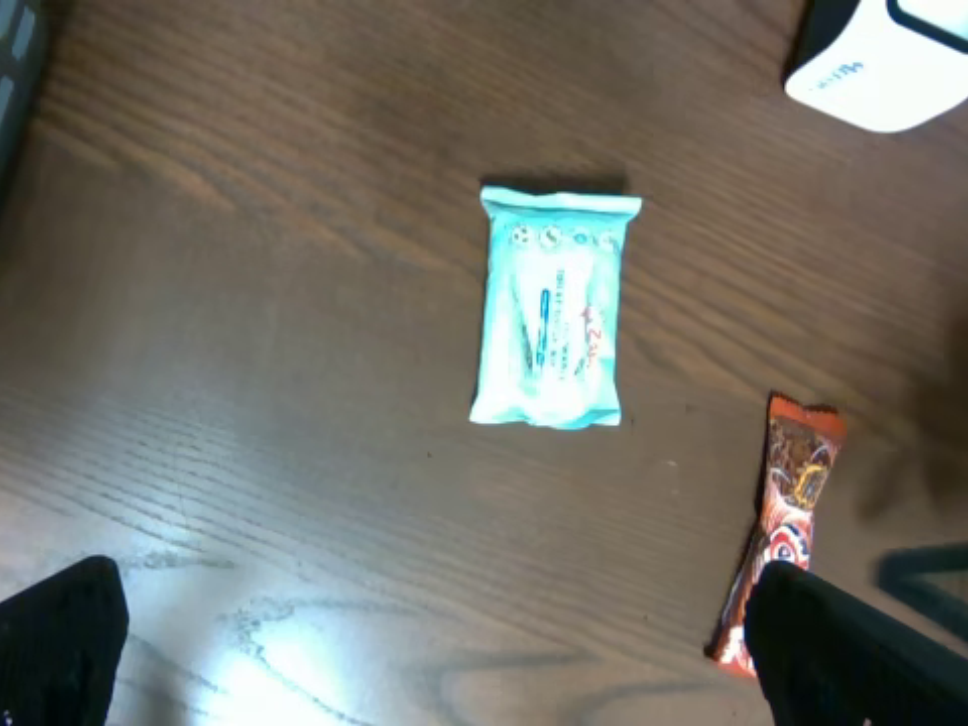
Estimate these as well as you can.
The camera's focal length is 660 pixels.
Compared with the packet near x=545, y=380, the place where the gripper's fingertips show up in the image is lower.
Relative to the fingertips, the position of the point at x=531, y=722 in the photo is lower.
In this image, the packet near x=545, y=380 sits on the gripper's right.
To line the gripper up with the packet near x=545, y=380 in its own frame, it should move 63 millimeters right and 94 millimeters down.
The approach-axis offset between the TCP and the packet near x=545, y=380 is 248 millimeters.
